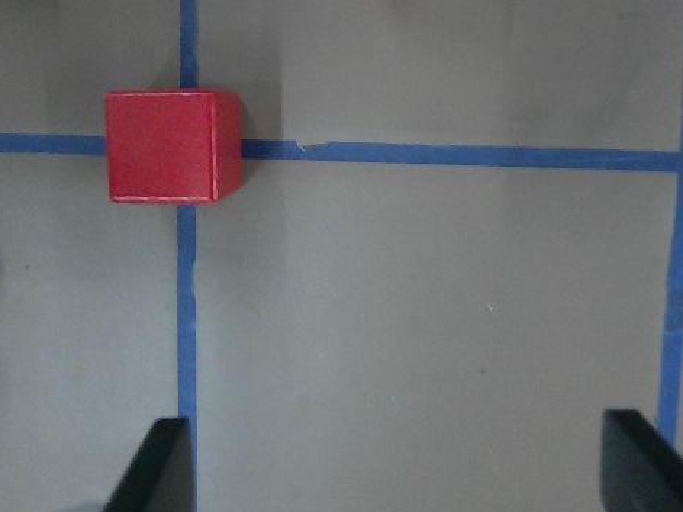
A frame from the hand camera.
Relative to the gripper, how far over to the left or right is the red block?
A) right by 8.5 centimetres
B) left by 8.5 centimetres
B

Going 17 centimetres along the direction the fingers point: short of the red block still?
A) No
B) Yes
A

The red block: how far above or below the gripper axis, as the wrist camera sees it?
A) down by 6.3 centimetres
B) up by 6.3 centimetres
B

